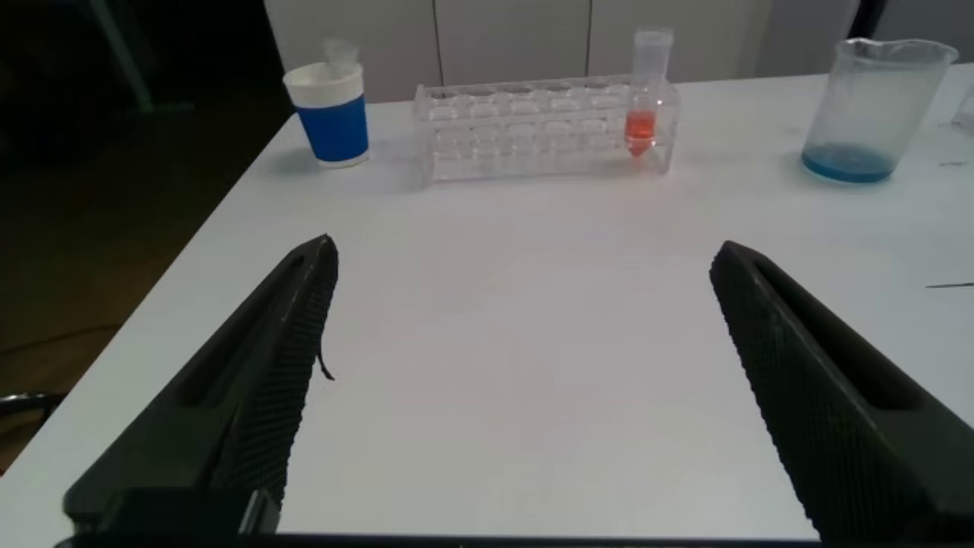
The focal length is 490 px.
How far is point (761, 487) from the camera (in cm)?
23.2
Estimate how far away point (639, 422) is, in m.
0.26
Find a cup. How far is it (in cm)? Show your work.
Position in the image: (326, 96)
Opposite edges: (321, 62), (330, 167)
Size in the image = sqrt((330 - 321)**2 + (167 - 62)**2) = 105 px
Real size ~ 10.9 cm
Depth = focal length * real size / size in the image = 490 * 10.9 / 105 = 50.9 cm
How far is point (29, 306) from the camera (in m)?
1.64
